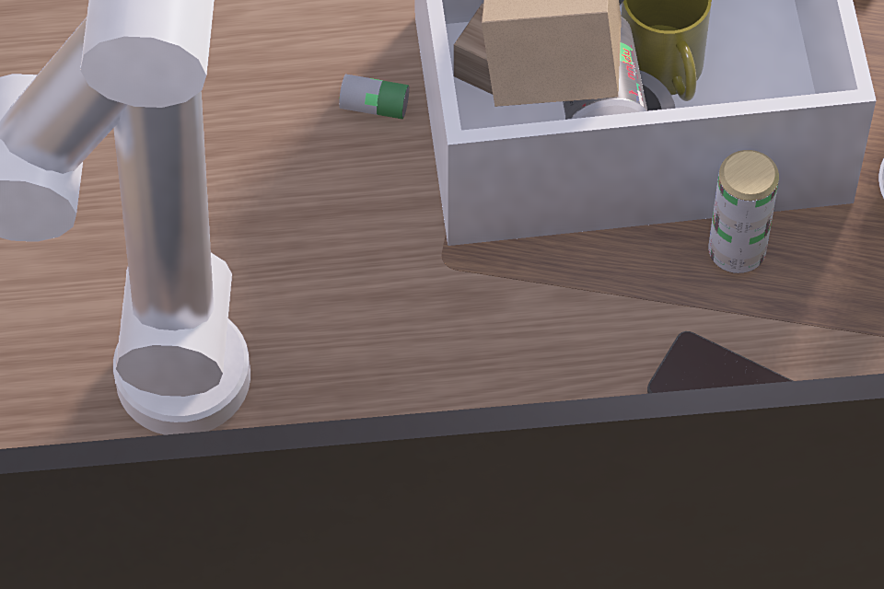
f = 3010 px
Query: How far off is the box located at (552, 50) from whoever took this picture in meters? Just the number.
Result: 2.63
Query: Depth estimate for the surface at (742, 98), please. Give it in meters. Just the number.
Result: 2.85
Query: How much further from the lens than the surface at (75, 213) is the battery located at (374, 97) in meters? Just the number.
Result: 0.46
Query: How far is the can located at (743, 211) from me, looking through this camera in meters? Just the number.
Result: 2.66
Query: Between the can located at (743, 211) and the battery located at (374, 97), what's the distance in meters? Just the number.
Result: 0.38
